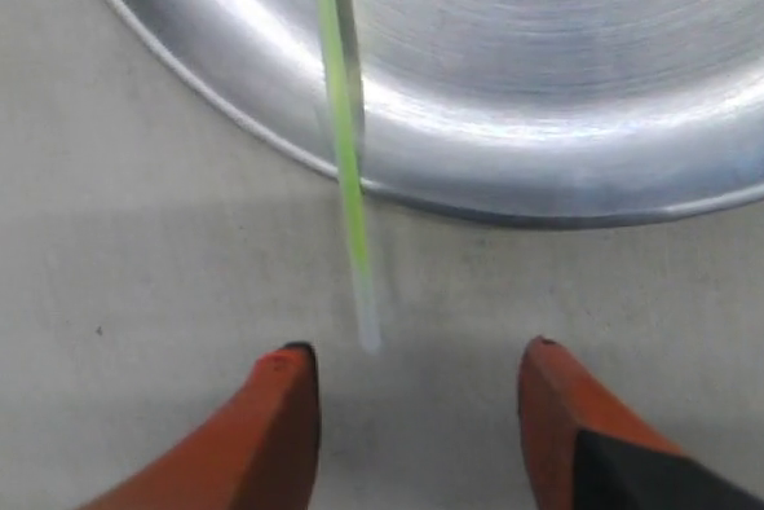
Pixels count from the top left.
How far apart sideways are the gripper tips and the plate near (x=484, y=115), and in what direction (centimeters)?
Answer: Right 1.5 centimeters
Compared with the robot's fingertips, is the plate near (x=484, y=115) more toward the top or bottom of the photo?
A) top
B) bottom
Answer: A) top
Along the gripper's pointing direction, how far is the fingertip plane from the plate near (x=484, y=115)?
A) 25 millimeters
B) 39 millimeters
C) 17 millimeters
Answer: B) 39 millimeters
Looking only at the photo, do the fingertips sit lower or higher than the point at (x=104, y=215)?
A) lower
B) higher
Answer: A) lower
